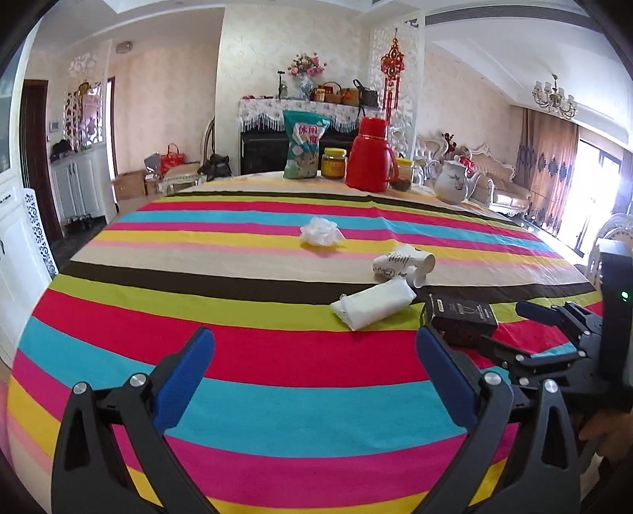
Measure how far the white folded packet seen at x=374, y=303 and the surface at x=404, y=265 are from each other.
80 mm
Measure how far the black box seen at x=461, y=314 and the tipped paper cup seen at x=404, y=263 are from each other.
105 mm
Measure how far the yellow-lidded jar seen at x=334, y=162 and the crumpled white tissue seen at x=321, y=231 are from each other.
476 mm
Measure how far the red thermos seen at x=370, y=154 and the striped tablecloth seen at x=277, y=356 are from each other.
638 mm
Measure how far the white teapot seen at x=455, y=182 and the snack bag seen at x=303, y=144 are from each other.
510 mm
